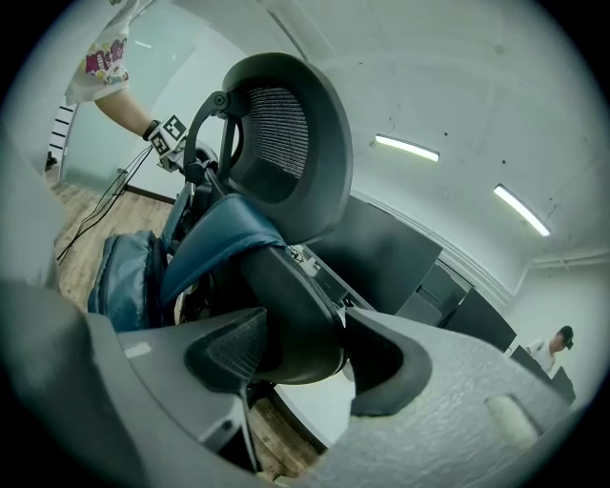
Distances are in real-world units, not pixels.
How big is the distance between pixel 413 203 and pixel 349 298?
10.573 feet

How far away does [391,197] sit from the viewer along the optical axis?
3.036 m

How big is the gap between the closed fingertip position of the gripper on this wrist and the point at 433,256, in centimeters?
47.9

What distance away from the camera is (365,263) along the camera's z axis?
1.574 feet

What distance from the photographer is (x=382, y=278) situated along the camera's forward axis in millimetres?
431

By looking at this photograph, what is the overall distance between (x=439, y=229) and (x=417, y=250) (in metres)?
3.089

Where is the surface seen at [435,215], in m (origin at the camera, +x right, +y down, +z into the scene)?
(2.721, -0.487, 2.416)

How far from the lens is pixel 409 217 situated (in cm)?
273.8

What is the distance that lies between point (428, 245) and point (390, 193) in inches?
130.29

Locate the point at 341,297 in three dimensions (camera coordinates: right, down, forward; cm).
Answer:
(14.8, 24.4, 56.2)

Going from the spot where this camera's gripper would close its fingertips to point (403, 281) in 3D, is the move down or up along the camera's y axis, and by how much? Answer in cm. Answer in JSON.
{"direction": "down", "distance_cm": 8.1}

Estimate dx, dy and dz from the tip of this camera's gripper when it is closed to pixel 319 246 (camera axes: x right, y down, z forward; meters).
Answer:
(0.065, -0.022, 0.492)

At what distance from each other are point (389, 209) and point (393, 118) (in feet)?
6.217

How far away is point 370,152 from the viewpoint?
10.538 ft

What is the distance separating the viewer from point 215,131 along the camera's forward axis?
4.983 ft

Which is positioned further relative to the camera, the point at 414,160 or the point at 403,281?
the point at 414,160

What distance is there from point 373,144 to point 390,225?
9.670ft

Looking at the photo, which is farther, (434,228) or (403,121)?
(434,228)

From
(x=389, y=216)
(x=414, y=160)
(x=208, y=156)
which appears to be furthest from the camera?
(x=414, y=160)

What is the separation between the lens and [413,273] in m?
0.383

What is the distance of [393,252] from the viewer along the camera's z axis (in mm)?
440

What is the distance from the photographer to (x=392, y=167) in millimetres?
3037

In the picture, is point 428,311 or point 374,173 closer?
point 428,311

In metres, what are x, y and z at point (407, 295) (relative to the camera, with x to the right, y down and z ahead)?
(0.311, 0.174, 0.371)

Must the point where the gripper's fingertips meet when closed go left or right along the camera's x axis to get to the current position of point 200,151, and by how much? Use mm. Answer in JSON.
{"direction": "left", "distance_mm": 279}

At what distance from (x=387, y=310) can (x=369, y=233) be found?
27.3 centimetres

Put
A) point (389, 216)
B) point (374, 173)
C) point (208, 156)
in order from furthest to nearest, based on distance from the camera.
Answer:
point (374, 173) > point (389, 216) > point (208, 156)
